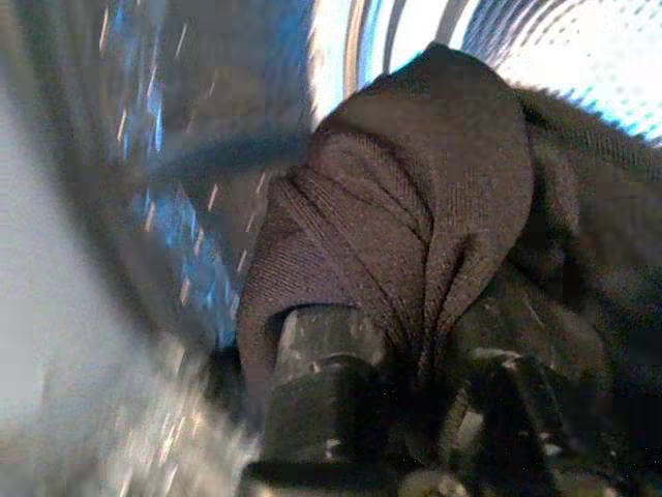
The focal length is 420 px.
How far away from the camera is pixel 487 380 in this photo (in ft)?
0.199

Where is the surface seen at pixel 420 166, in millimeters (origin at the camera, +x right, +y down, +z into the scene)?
(15, -13, 70)

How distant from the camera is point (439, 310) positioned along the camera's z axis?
65 millimetres

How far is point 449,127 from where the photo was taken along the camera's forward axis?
7.5cm

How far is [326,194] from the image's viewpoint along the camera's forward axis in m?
0.070

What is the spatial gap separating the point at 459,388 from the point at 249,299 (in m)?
0.036

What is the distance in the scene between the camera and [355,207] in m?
0.067

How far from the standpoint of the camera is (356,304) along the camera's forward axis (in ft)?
0.200

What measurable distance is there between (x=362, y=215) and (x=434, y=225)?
0.011m

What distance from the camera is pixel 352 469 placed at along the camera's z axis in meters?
0.057

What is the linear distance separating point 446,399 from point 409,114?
1.97 inches

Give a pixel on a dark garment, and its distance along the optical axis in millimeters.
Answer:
[415,218], 64 millimeters

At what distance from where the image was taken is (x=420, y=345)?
6.4 centimetres

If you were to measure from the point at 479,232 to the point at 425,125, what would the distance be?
0.91 inches

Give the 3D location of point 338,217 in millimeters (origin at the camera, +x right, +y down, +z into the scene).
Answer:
(1, -4, 66)
